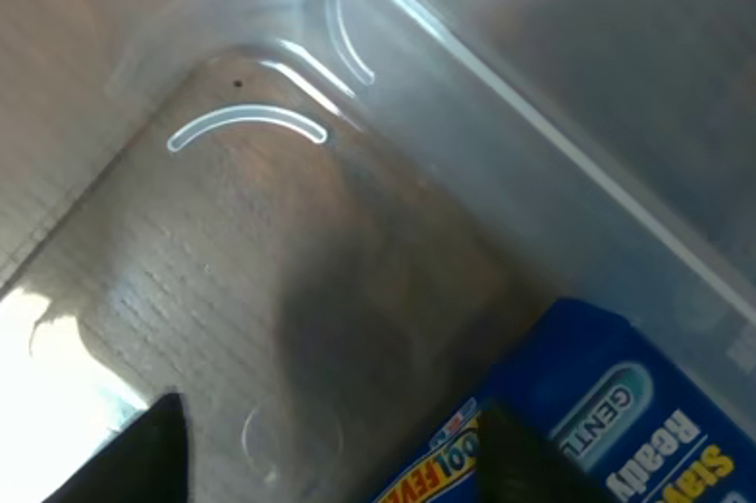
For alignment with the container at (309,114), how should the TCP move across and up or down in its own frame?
0.5 cm left / 3.7 cm up
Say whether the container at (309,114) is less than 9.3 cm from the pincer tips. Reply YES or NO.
YES
